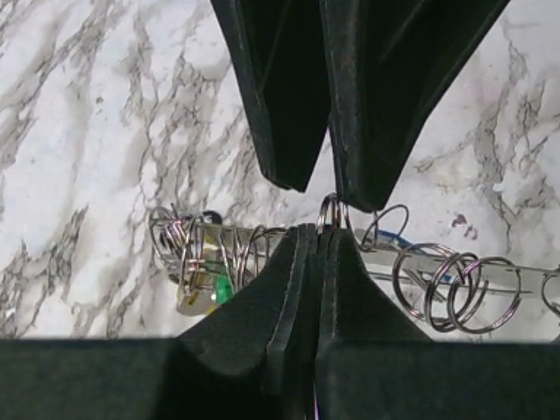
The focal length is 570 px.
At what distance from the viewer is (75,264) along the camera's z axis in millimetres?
445

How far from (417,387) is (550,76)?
15.48 inches

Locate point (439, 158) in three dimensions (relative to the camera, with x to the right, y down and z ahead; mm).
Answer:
(107, -35, 374)

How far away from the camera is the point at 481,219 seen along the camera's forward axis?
1.138ft

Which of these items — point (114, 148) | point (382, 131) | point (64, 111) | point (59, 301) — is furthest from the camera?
point (64, 111)

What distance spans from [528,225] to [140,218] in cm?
27.5

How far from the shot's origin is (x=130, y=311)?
411mm

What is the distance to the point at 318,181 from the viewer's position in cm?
39.9

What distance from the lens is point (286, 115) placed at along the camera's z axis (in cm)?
16.0

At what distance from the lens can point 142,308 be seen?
0.409 metres

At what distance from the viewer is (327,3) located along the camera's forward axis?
12.6cm

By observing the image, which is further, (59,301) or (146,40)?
(146,40)

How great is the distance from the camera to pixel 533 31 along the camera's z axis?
1.268ft

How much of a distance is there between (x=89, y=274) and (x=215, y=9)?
324mm

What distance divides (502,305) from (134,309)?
243mm

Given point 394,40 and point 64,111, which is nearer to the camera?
point 394,40

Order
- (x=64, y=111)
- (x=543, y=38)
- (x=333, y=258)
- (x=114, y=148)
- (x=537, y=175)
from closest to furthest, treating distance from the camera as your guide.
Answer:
(x=333, y=258) → (x=537, y=175) → (x=543, y=38) → (x=114, y=148) → (x=64, y=111)

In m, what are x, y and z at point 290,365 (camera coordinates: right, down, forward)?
(0.002, 0.022, 0.082)

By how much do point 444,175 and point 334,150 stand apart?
243mm

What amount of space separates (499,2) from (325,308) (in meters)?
0.101

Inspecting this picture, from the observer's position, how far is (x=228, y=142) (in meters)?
0.442

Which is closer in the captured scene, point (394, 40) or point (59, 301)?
point (394, 40)

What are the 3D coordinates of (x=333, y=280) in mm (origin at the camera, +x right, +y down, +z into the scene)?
(10, 13, 106)
